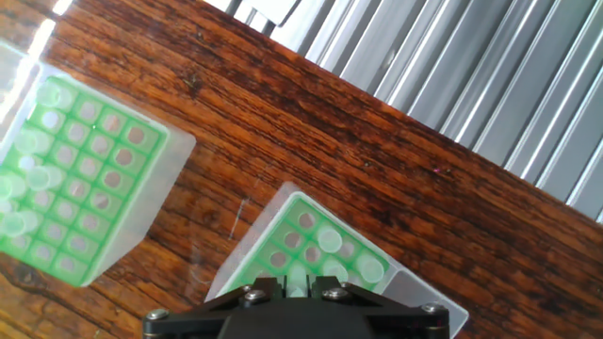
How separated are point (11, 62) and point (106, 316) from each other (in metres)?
0.251

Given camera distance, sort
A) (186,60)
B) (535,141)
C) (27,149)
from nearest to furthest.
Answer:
1. (27,149)
2. (186,60)
3. (535,141)

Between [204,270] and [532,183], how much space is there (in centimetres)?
35.1

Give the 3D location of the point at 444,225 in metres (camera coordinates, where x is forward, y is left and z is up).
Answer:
(0.442, -0.145, -0.062)

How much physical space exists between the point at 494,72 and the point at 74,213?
0.404 metres

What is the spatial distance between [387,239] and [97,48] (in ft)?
1.128

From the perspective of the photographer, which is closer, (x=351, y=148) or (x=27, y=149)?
(x=27, y=149)

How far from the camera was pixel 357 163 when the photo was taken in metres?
0.434

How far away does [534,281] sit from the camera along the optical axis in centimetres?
45.1

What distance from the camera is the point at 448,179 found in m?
0.440

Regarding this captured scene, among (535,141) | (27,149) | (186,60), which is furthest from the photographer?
(535,141)

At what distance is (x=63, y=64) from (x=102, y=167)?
0.186 meters

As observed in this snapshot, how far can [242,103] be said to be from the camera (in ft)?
1.392

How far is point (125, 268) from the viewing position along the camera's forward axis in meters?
0.424

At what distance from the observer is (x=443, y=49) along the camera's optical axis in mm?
437

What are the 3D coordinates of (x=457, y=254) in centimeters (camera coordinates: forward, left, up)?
(44.4, -15.9, -9.3)

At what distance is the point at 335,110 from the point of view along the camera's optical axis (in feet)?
1.411

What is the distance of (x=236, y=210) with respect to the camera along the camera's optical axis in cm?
42.8

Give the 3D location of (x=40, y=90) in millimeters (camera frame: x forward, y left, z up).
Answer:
(280, 173, 49)

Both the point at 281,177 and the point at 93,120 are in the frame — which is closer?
the point at 93,120

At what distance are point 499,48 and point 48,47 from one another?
1.469ft

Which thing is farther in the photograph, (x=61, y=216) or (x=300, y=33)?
(x=300, y=33)

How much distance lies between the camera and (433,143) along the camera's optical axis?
1.436ft
